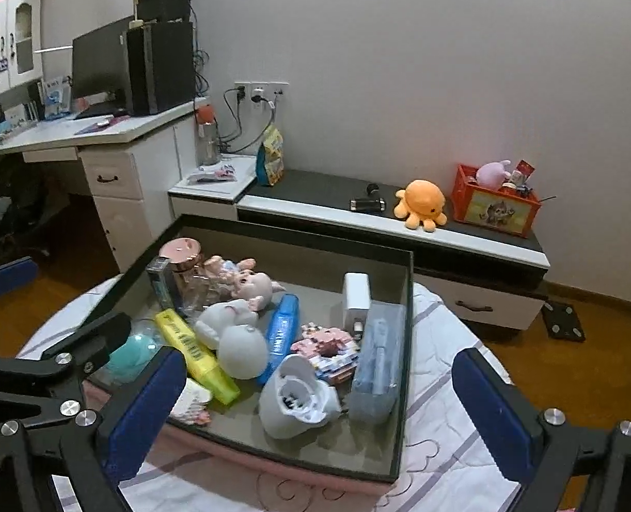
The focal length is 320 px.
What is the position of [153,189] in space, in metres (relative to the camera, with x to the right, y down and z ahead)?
(-0.598, -0.247, 1.049)

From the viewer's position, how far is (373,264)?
0.34 metres

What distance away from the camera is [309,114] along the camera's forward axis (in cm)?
122.0

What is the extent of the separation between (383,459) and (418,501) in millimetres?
47

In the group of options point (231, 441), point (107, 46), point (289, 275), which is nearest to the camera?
point (231, 441)

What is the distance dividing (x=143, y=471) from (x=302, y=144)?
130.1 cm

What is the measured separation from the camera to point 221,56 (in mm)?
1129

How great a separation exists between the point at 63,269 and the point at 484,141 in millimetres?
2149

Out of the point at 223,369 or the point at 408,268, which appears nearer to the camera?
the point at 223,369

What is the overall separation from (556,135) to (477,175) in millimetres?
444

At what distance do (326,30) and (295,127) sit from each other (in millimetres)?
435

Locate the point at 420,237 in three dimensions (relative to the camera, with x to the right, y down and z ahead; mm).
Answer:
(345, -60, 1007)

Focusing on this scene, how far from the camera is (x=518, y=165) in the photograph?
3.593 feet

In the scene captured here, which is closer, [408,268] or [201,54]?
[408,268]

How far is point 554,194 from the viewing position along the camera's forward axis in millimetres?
1116

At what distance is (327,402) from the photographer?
0.696 feet

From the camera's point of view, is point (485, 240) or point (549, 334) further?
point (549, 334)

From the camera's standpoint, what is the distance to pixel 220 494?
0.18 metres

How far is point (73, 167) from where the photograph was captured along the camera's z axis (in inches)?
67.73

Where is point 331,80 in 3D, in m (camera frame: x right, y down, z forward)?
(0.061, -0.690, 1.113)

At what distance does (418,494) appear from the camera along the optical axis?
181 millimetres

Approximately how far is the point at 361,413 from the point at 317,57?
1.23 metres

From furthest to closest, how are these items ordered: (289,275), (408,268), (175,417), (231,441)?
(289,275), (408,268), (175,417), (231,441)
